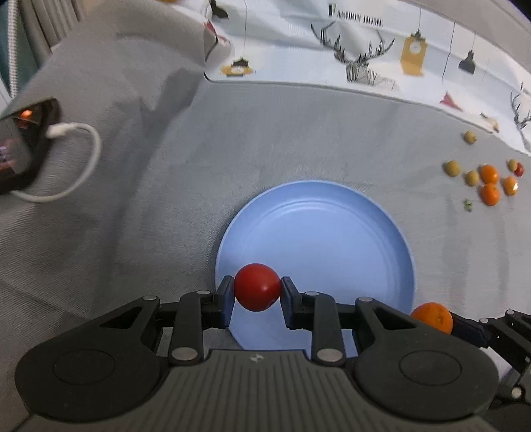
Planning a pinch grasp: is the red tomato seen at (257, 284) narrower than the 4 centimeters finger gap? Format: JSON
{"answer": true}
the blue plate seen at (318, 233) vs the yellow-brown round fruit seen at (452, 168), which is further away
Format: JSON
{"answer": "yellow-brown round fruit"}
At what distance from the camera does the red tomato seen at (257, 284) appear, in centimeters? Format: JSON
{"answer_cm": 13.5}
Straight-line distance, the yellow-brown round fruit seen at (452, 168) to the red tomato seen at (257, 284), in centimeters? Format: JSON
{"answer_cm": 37.0}
